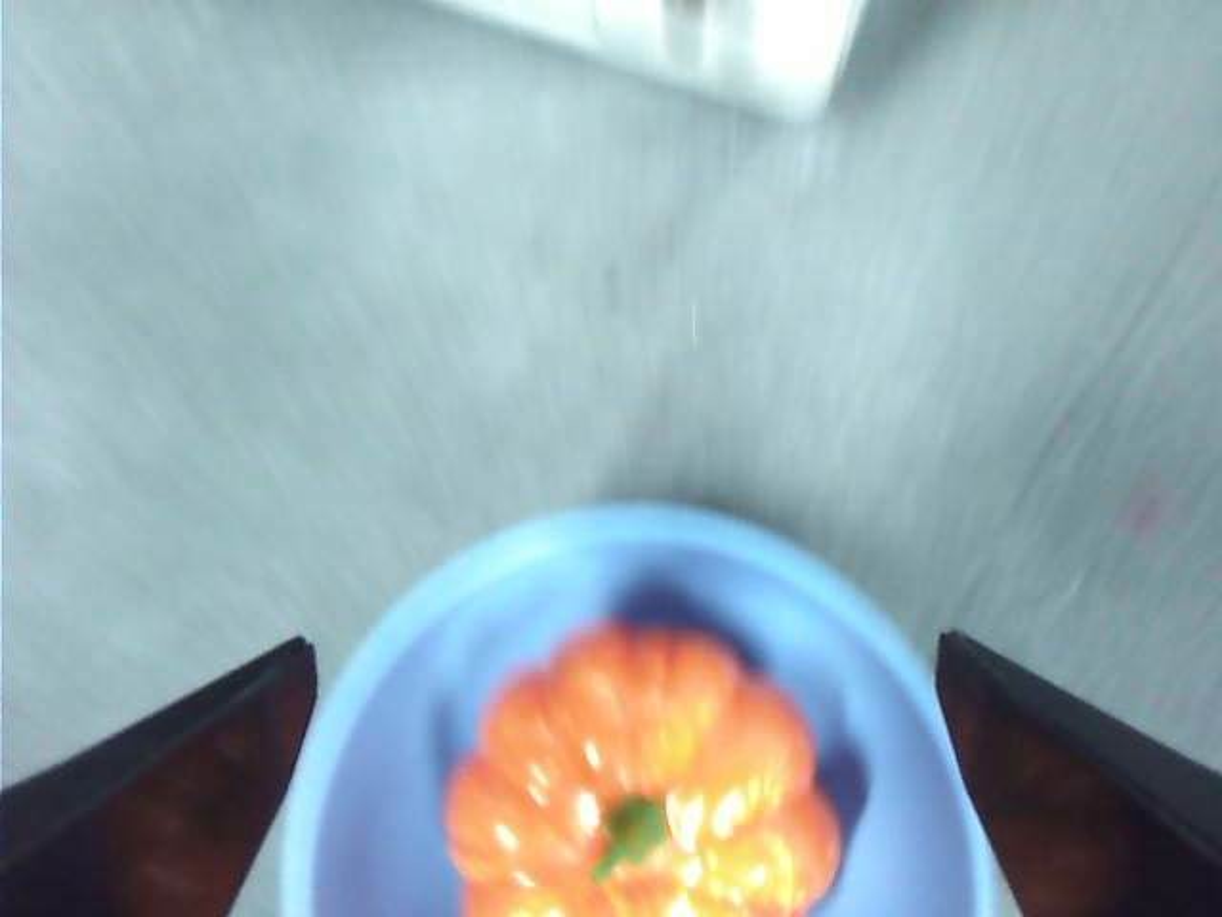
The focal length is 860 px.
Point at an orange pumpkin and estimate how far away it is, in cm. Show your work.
Pixel: (638, 782)
Opposite edges: (457, 770), (814, 770)
Size in pixels = 814 - 457 = 357 px
Real size ≈ 7.2 cm
Distance from the camera = focal length · real size / size in pixels = 860 · 7.2 / 357 = 17.3 cm
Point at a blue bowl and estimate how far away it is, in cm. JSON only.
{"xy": [489, 616], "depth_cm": 19.6}
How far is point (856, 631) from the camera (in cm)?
18.0
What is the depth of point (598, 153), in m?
0.26
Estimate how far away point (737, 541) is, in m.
0.19
